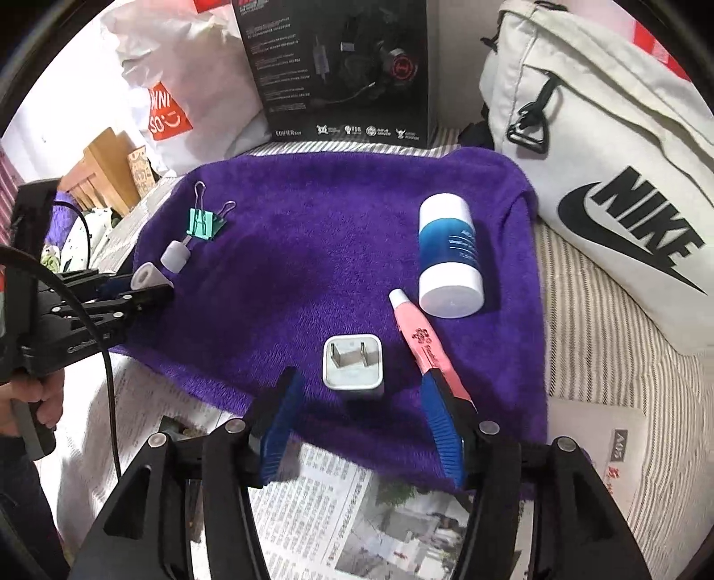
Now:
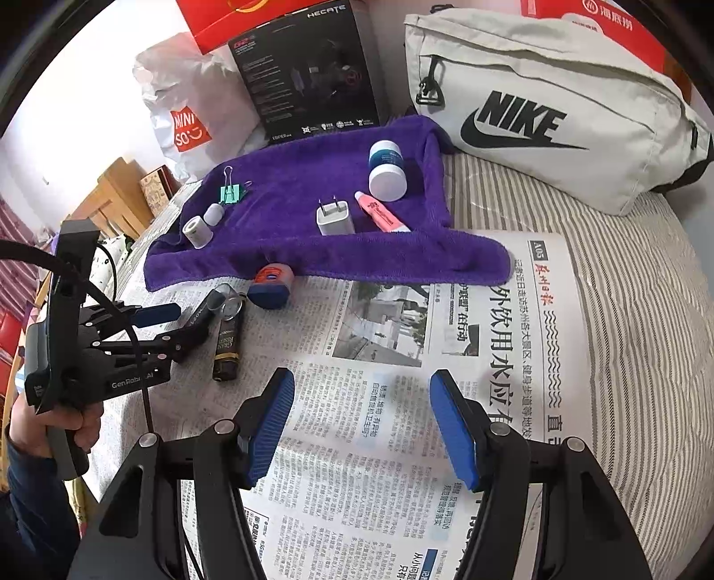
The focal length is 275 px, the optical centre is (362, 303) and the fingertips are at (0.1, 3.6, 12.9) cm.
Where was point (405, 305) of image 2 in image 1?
[441, 523]
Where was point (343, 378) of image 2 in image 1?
out of view
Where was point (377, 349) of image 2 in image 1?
[393, 571]
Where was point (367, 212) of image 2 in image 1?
[411, 347]
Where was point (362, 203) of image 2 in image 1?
[402, 323]
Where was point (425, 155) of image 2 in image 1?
[507, 237]
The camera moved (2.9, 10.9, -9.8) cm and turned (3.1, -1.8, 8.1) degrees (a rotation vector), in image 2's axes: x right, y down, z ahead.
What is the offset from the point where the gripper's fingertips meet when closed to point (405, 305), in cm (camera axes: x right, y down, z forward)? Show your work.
In image 1: (441, 523)
Lens distortion: too large to triangulate
Depth ≈ 19.4 cm
Right of the camera = (x - centre x) · depth / focal length = (405 - 362) · 19.4 / 275 = 3.0 cm
Down from the camera = (y - centre y) · depth / focal length = (305 - 303) · 19.4 / 275 = 0.1 cm
Offset = (right, down, depth) - fingertips = (3.0, 0.1, 19.4) - (0.1, 3.6, 12.9) = (2.9, -3.5, 6.5) cm
If I closed now, would that point be between the fingertips? no
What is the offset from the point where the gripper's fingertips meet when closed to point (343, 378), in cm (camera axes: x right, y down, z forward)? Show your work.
In image 1: out of view, so can't triangulate
Depth ≈ 17.3 cm
Right of the camera = (x - centre x) · depth / focal length = (343 - 362) · 17.3 / 275 = -1.2 cm
Down from the camera = (y - centre y) · depth / focal length = (378 - 303) · 17.3 / 275 = 4.7 cm
Offset = (right, down, depth) - fingertips = (-1.2, 4.7, 17.3) - (0.1, 3.6, 12.9) = (-1.3, 1.1, 4.4) cm
If I closed now, would that point be between the fingertips? no
